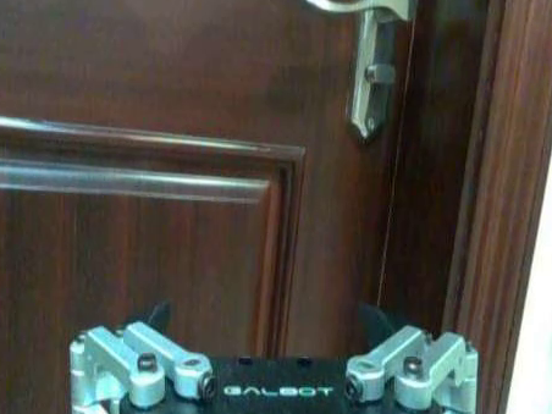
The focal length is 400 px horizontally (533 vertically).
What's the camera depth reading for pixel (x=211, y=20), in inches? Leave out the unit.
14.4
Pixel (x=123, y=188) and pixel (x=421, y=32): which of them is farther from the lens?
pixel (x=421, y=32)
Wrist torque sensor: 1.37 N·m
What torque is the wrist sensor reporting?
1.37 N·m
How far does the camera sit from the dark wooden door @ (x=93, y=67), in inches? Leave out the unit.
13.2
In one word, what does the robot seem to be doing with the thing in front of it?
Opening
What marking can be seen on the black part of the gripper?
It has the word "GALBOT" in light letters.
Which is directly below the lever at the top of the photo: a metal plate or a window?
A metal plate
